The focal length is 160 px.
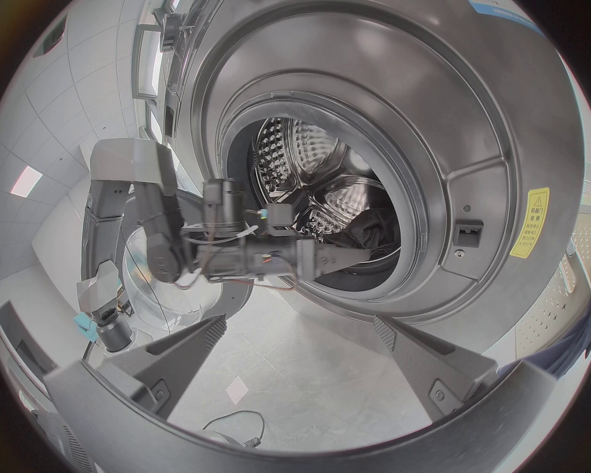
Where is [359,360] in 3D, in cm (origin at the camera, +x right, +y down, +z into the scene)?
(19.5, 38.3, 39.0)

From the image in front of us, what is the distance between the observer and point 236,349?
605 mm

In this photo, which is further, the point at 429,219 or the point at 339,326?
the point at 339,326

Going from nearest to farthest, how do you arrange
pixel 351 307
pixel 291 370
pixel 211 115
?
pixel 211 115, pixel 351 307, pixel 291 370

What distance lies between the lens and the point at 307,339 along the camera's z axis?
0.528 meters

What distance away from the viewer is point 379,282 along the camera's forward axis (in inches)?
7.99

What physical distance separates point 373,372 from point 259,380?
0.399m

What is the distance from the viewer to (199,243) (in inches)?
6.43

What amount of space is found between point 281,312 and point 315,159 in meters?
0.641

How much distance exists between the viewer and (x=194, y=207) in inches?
11.98

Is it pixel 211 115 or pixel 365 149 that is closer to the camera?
pixel 365 149

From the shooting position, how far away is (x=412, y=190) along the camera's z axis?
0.095 metres

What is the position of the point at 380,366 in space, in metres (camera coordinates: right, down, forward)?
(0.244, 0.381, 0.346)

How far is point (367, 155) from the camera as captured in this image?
0.324ft

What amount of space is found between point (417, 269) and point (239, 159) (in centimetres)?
28.4

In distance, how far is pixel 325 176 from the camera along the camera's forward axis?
47.9cm

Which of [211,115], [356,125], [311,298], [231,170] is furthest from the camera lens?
[311,298]

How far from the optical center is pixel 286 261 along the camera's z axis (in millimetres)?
175

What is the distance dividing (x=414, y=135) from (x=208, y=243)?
0.205m

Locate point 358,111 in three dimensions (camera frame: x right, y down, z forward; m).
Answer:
(0.041, -0.083, 0.085)

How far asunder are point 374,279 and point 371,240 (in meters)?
0.093

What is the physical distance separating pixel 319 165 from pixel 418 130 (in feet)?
1.397

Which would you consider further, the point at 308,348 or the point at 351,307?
the point at 308,348
